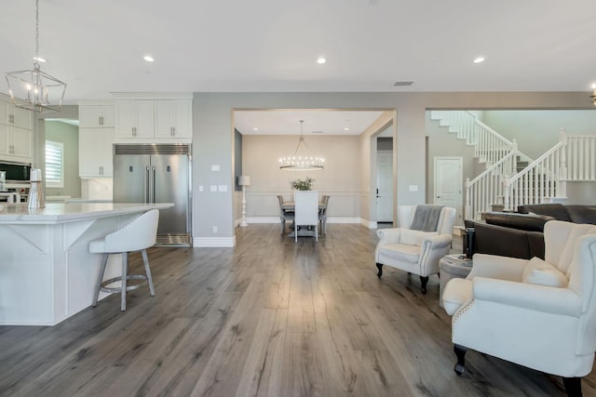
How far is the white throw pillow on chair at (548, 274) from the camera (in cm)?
143.2
